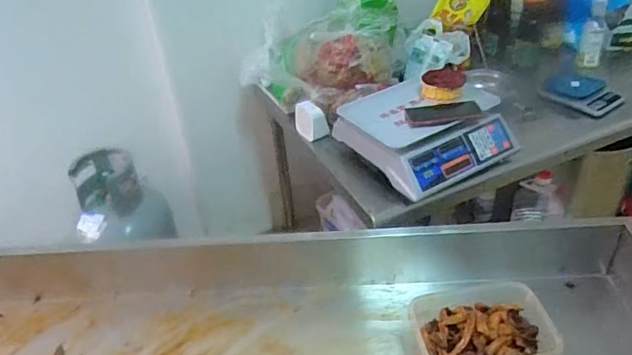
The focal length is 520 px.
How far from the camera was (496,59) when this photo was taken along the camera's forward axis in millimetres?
1395

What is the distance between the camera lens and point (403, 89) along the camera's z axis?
117.8 centimetres

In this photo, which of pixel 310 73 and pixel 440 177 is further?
pixel 310 73

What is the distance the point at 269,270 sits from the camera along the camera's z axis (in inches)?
48.49

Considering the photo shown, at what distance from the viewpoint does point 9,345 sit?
1.011 metres

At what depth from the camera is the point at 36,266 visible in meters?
1.133

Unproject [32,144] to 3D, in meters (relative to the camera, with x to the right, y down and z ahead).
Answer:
(-0.871, -0.101, 1.583)

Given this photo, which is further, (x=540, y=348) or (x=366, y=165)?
(x=366, y=165)

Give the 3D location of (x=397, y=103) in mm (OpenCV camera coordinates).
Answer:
(178, -162, 1131)

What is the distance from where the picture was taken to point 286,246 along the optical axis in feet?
4.053

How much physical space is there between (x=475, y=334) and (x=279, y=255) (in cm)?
51.8

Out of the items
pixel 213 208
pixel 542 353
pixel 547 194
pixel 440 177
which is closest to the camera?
pixel 542 353

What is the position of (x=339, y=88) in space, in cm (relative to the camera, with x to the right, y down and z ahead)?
(5.4, -20.6, 119.4)

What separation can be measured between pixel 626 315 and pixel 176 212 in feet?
4.111

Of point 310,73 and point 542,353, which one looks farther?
point 310,73

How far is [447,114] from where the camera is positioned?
1101 millimetres

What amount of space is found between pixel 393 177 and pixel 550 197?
74.0 cm

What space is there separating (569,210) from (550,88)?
465 millimetres

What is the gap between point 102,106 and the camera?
1.717m

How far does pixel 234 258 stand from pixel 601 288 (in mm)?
792

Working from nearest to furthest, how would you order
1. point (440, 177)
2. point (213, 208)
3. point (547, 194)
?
point (440, 177) → point (547, 194) → point (213, 208)

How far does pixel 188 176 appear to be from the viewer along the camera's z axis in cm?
161.3

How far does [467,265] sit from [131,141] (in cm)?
124.9
